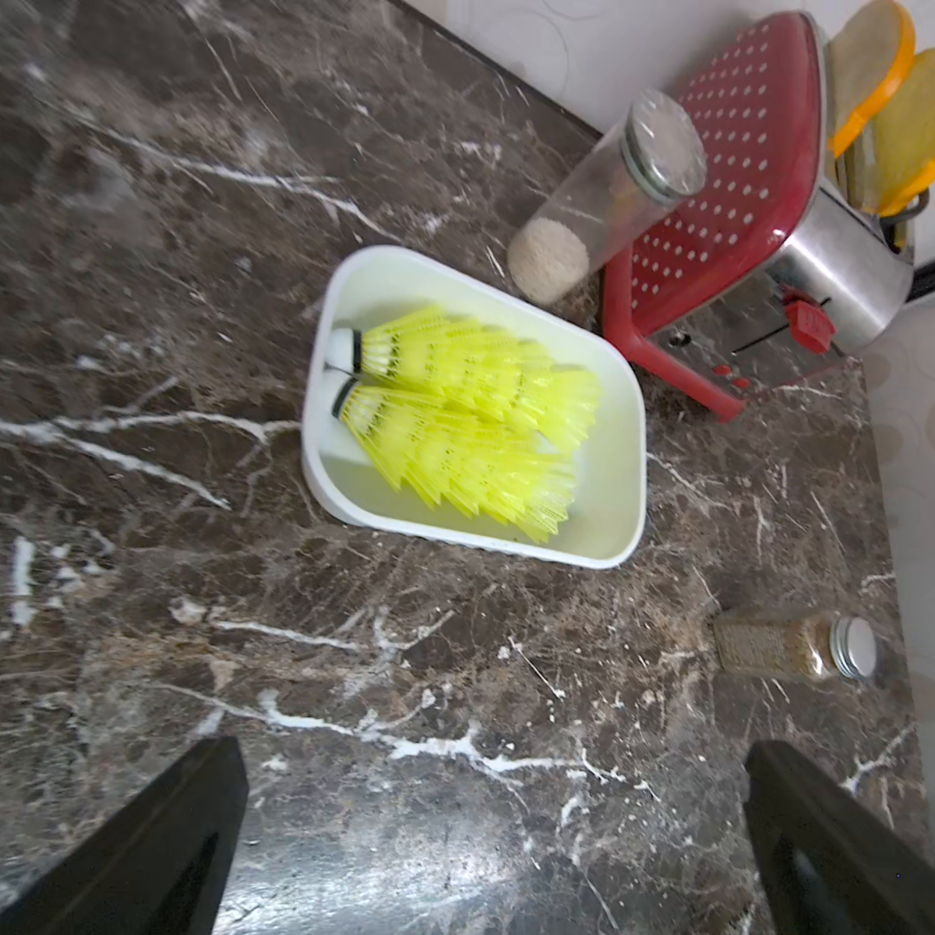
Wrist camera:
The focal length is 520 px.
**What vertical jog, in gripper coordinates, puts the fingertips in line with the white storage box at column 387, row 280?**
up 1.5 inches

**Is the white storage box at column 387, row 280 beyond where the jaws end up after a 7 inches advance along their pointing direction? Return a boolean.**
true

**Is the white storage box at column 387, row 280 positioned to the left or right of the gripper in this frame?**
left

